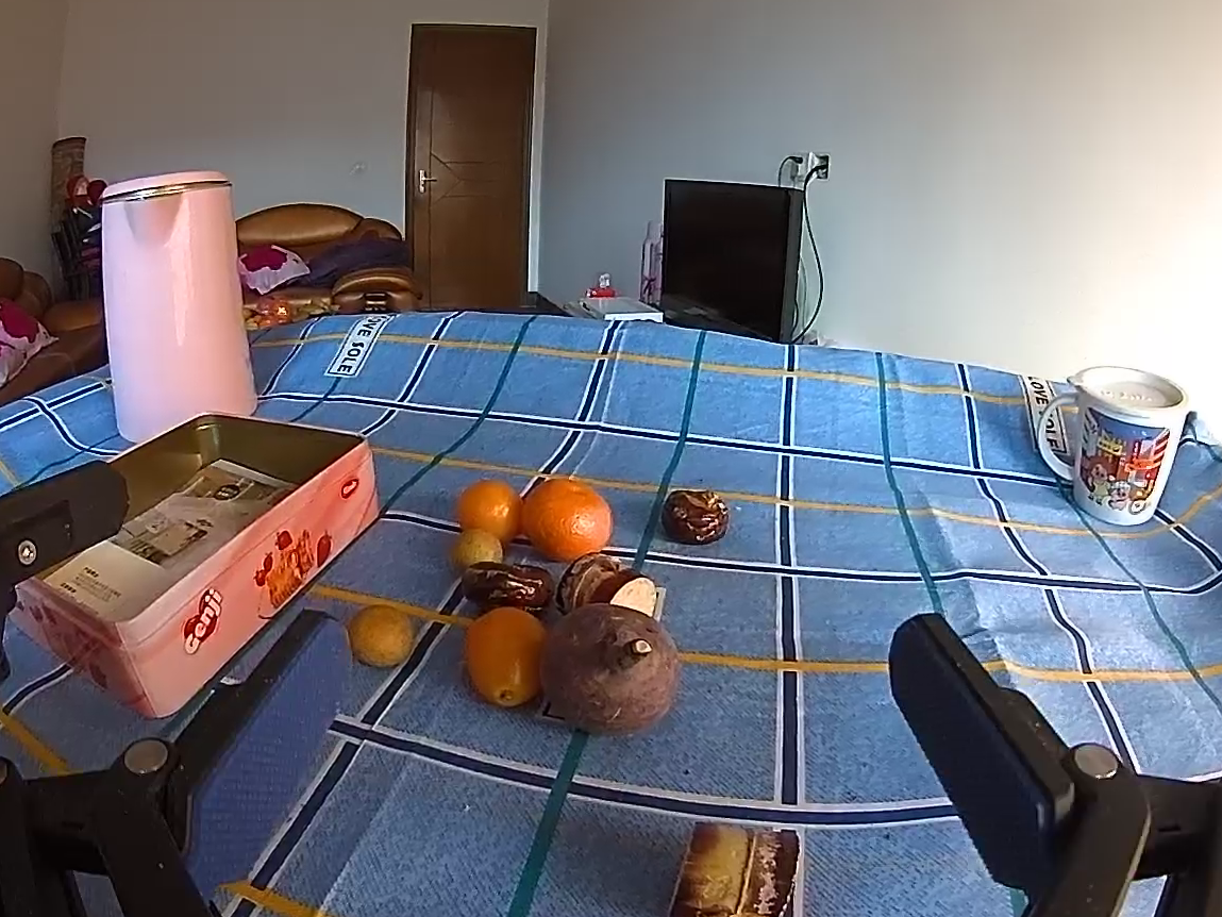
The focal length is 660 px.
Compute the depth of the TV in camera coordinates. Reply in plain English.

I'd estimate 190.9 cm.

Before I pick it up, is the dark brown fruit near (613, 663) wider than 10 cm?

No.

How far does the tall pink kettle lie from the point of view of this shot? Reply in plain English.

Around 40.3 cm.

I want to know how far the dark dried fruit near (696, 514) is from the camera. Reply in plain English.

Estimated at 35.4 cm.

